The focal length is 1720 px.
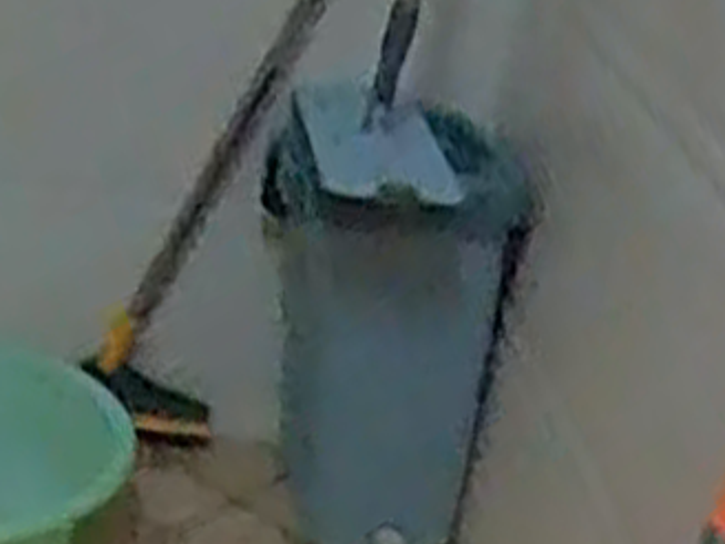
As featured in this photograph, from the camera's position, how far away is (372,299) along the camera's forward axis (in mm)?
1558

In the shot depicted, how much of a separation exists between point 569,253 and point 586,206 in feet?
0.148

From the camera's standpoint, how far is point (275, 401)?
5.229ft

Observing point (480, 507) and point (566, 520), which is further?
point (480, 507)

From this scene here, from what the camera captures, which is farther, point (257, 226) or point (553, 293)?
point (257, 226)

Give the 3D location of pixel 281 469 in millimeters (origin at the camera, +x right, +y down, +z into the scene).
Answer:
(-77, 188, 1627)

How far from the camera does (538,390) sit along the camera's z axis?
1500 mm

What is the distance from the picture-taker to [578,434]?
1.413 metres

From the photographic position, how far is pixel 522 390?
152.1cm

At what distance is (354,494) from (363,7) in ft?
1.527

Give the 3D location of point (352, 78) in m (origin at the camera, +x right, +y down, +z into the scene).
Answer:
(-0.008, -0.166, 1.477)

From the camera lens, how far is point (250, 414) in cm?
161.2

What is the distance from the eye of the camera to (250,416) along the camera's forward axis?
161.3 cm

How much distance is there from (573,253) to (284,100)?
285 mm

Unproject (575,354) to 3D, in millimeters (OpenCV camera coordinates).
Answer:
(178, 69, 1428)

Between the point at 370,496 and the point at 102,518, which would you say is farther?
the point at 370,496

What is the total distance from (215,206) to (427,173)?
281 millimetres

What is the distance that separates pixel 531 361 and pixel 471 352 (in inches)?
2.81

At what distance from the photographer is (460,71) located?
151.2 centimetres

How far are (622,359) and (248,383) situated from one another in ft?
1.312

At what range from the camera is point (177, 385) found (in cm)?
165.8
